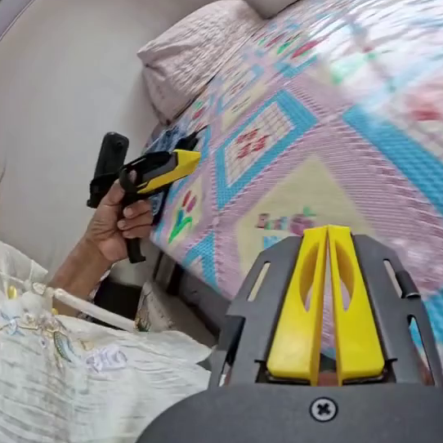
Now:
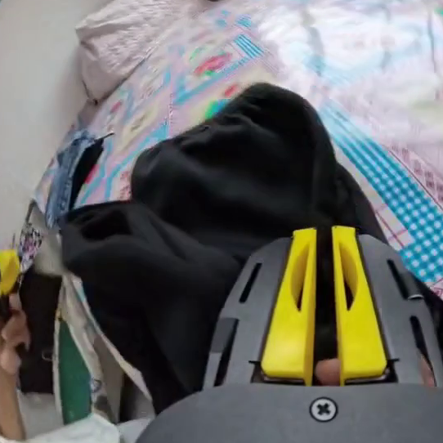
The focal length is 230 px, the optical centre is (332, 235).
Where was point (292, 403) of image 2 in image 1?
on the gripper
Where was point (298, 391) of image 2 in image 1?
on the gripper
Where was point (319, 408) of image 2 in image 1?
on the gripper
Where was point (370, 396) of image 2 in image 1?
on the gripper
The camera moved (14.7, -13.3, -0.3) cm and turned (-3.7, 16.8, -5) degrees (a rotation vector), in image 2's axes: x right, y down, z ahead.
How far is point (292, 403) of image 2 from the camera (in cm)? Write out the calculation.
In image 1: it moves with the camera, so can't triangulate
Estimated depth ≈ 4.6 cm
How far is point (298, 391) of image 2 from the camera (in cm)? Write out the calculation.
In image 1: it moves with the camera, so can't triangulate
Estimated depth ≈ 4.9 cm
